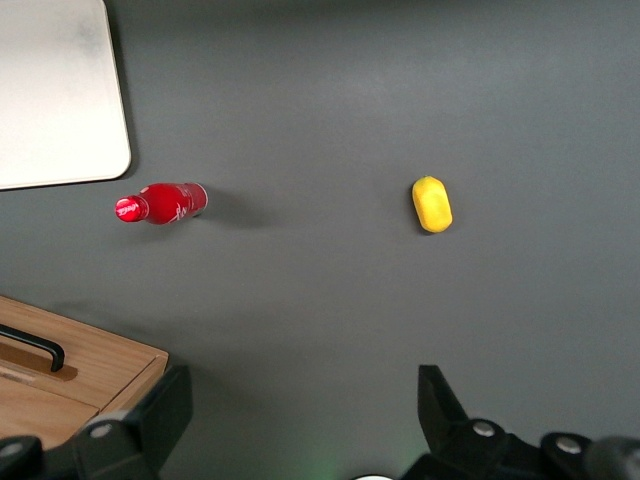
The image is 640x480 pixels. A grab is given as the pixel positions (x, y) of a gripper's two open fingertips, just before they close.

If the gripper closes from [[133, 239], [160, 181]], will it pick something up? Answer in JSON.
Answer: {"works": true}

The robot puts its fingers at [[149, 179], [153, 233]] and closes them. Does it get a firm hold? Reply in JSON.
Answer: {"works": true}

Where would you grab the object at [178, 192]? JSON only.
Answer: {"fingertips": [[146, 182], [155, 228]]}

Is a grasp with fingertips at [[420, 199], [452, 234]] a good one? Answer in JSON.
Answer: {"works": false, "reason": "finger_hits_object"}

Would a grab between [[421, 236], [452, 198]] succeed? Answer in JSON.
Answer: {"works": true}

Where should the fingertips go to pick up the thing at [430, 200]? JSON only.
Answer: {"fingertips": [[421, 233], [436, 174]]}

